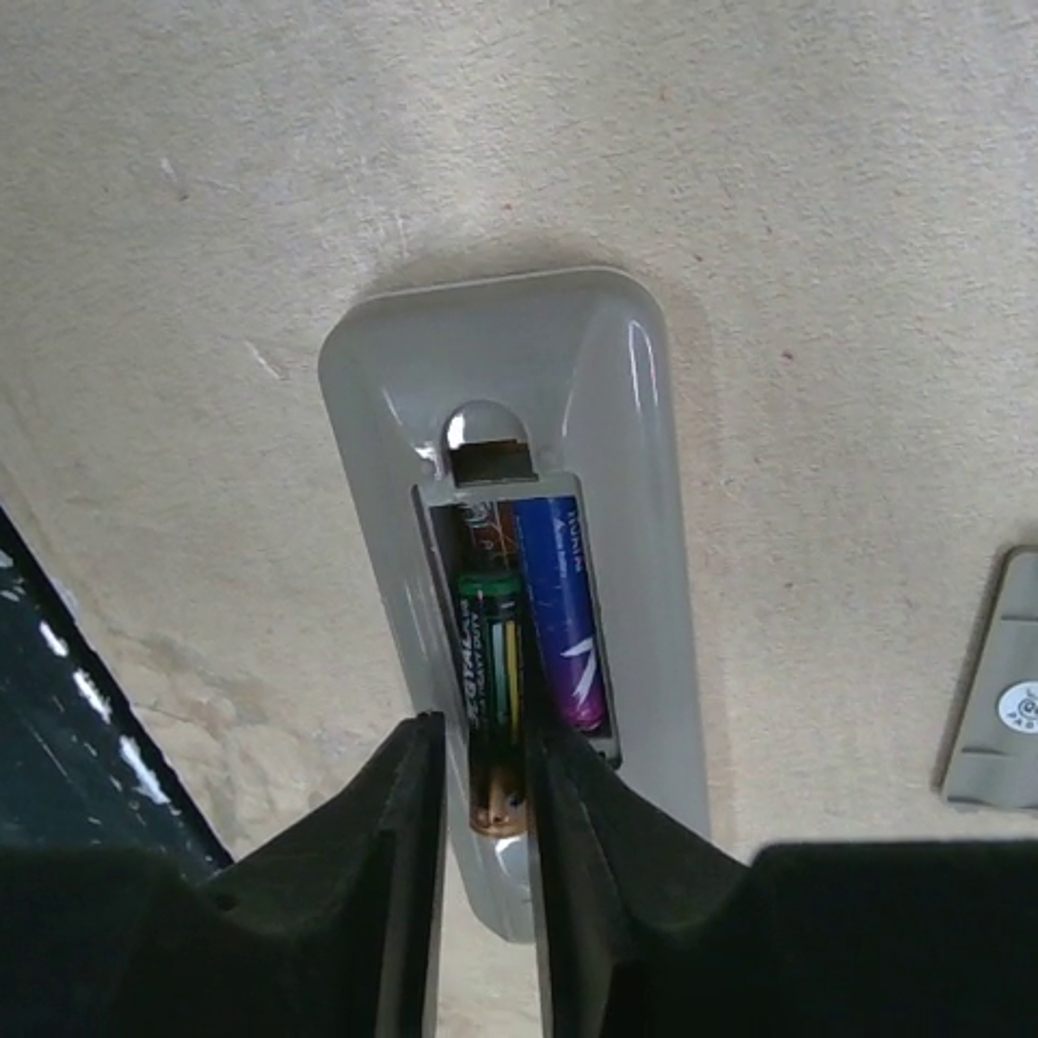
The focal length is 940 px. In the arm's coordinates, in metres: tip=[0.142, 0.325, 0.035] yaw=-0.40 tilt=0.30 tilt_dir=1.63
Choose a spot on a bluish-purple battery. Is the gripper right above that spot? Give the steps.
Bluish-purple battery: pixel (554, 571)
Spot straight below the gripper: (488, 693)
Error right in the picture ≈ 0.009 m
Error up in the picture ≈ 0.022 m
Picture right, in the arm's axes = (cos(yaw), sin(yaw)) = (cos(-0.40), sin(-0.40)) = (0.921, -0.389)
Picture up, in the arm's axes = (-sin(yaw), cos(yaw)) = (0.389, 0.921)
Move = error right * picture right + error up * picture up = 0.009 * (0.921, -0.389) + 0.022 * (0.389, 0.921) = (0.017, 0.017) m
New position = tip + move = (0.142, 0.325) + (0.017, 0.017) = (0.159, 0.342) m
Distance to move = sqrt(0.017^2 + 0.017^2) = 0.024 m
Lined up (within 0.02 m)? 0.024 >= 0.02, so no
